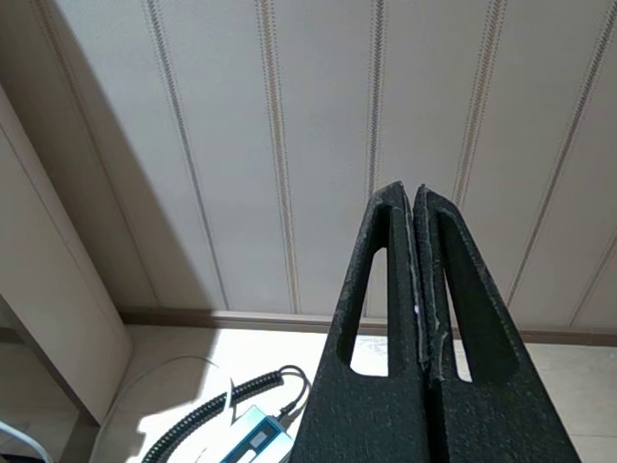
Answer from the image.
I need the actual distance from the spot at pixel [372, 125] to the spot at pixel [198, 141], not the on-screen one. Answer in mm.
roughly 179 millimetres
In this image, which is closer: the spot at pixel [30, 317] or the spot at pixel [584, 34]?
Looks like the spot at pixel [584, 34].
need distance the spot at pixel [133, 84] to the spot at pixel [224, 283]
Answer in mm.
Best guess: 303 millimetres.
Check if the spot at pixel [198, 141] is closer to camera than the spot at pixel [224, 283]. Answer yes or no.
Yes
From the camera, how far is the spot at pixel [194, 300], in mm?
801 millimetres from the camera.
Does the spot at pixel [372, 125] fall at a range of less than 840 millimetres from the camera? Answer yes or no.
Yes
